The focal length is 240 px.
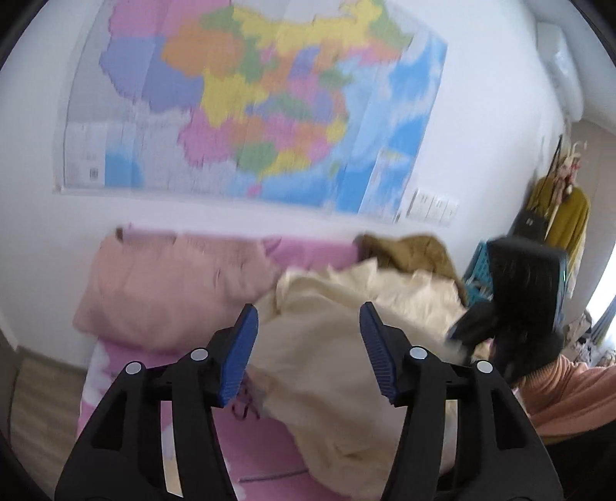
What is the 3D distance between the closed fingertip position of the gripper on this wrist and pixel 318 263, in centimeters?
50.3

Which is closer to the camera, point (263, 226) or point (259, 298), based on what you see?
point (259, 298)

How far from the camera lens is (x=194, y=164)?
1.440 feet

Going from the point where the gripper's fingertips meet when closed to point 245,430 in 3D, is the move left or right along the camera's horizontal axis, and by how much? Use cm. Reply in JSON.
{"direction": "left", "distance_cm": 7.2}

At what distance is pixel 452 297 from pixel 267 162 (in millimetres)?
544

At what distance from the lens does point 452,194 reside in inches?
27.98

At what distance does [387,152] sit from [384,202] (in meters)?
0.141

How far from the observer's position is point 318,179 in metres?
0.540

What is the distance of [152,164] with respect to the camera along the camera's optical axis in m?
0.409

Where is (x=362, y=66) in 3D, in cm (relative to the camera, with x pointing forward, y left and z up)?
(42.4, -12.3, 42.7)

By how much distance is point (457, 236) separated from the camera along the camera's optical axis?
2.695ft

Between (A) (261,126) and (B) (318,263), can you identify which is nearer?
(A) (261,126)

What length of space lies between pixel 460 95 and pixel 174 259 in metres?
0.901

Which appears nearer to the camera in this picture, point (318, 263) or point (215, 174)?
point (215, 174)

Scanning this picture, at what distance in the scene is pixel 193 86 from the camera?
1.170 ft

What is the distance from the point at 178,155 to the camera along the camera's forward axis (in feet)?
1.374

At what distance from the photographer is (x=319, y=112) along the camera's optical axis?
46.5 centimetres

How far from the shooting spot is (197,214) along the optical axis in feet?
1.600

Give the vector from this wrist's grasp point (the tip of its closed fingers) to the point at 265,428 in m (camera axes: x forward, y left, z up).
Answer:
(0.086, 0.051, -0.171)

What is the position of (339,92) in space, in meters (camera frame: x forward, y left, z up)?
(0.450, -0.068, 0.356)

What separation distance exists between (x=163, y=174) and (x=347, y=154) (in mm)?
426

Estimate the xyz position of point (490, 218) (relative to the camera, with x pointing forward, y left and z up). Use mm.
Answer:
(861, -830, 148)

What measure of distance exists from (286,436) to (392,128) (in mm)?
657

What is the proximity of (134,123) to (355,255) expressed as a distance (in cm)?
65.9

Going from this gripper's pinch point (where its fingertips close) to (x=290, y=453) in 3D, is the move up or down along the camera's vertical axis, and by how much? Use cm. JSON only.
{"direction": "down", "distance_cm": 19.0}
